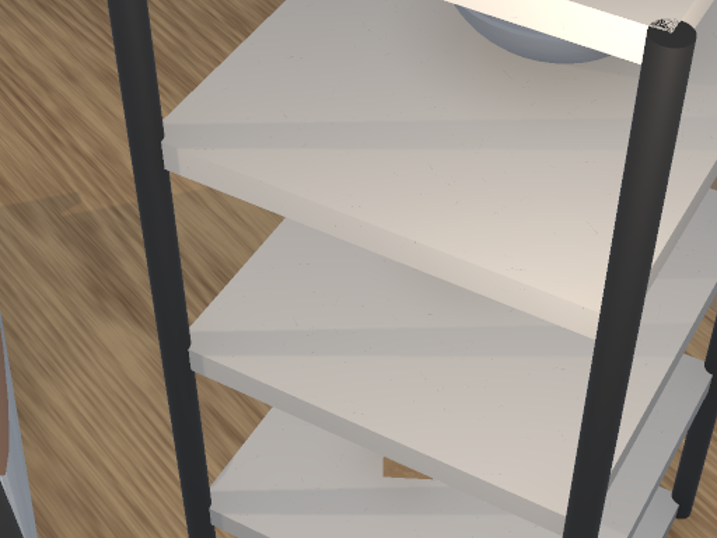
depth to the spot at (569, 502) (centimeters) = 68.8
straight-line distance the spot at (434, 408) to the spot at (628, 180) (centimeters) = 24.3
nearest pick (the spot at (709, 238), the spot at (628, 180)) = spot at (628, 180)
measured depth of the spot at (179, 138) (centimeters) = 68.1
